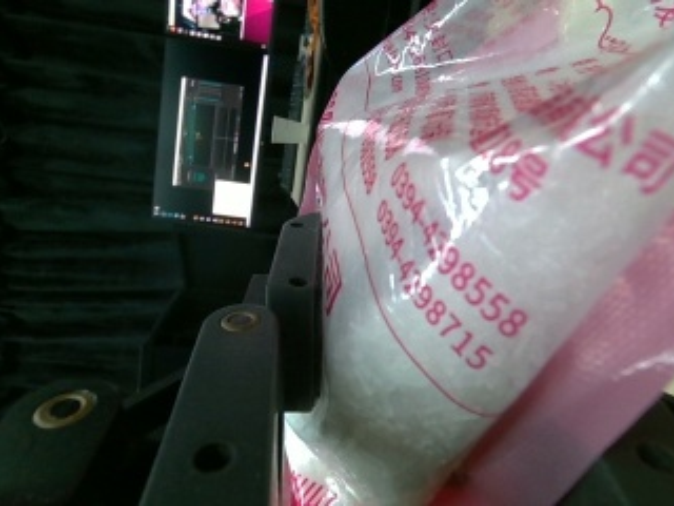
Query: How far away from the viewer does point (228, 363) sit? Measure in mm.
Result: approx. 68 millimetres
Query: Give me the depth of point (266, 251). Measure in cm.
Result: approx. 190.7 centimetres
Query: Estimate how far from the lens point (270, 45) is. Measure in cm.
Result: approx. 159.6 centimetres
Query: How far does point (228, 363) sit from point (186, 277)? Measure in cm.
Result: approx. 202.6 centimetres
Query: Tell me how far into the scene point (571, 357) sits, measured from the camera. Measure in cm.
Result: approx. 6.0 centimetres
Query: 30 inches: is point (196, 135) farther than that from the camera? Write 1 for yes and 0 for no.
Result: 1
